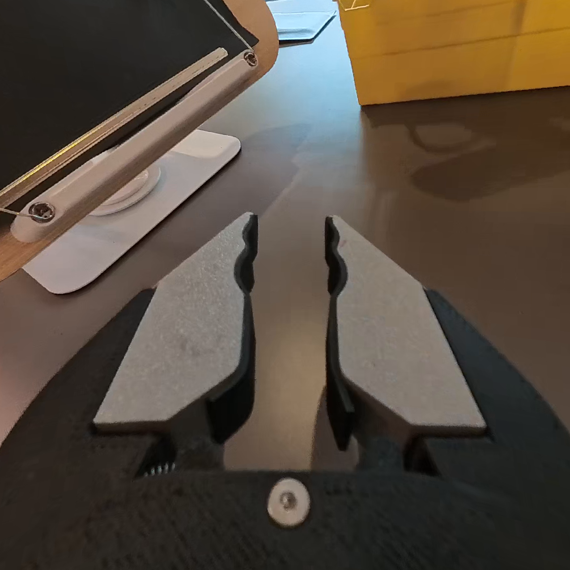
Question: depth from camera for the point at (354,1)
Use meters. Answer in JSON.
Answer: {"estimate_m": 0.332}

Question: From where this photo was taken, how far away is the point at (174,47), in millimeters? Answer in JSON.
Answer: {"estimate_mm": 251}

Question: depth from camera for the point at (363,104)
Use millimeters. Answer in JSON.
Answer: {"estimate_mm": 351}

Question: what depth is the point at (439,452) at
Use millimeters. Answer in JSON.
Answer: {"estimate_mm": 62}

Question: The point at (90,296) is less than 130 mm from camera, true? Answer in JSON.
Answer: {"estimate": false}

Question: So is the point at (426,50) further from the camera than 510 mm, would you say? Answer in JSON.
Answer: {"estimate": false}

